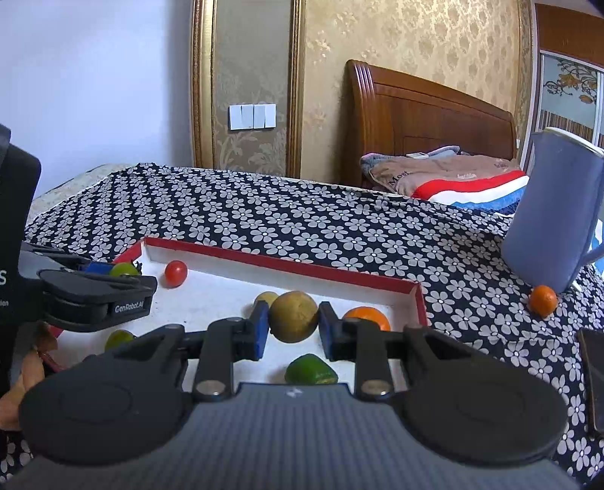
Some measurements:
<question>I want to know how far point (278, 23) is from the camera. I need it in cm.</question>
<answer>80.1 cm.</answer>
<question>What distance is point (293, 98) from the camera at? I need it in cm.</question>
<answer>96.9 cm.</answer>
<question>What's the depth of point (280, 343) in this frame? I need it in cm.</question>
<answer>23.4 cm.</answer>
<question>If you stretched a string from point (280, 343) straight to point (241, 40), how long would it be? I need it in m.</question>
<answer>0.972 m.</answer>
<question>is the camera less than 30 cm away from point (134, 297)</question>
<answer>Yes.</answer>
